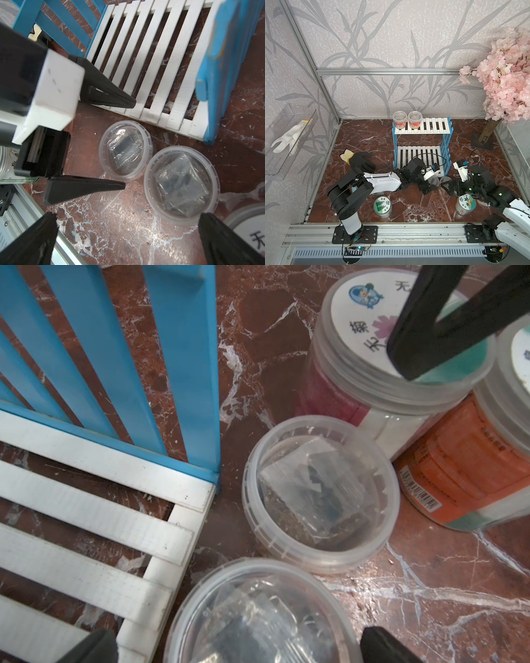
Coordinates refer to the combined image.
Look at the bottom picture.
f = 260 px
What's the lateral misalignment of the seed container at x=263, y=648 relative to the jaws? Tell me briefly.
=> Something like 0.9 centimeters right.
